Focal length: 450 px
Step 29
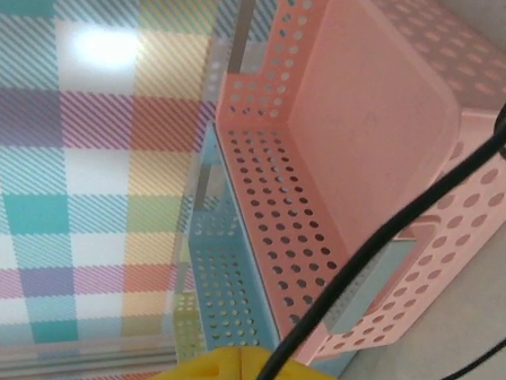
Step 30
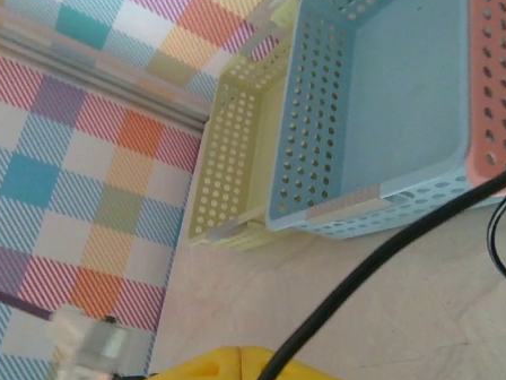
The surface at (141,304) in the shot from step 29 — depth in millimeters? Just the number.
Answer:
883
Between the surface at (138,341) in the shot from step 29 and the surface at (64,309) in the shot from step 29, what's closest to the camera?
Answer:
surface at (64,309) in the shot from step 29
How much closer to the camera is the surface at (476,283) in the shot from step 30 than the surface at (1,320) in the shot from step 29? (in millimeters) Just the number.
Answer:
502
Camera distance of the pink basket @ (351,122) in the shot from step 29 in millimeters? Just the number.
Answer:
376
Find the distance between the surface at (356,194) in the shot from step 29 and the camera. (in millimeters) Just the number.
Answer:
367
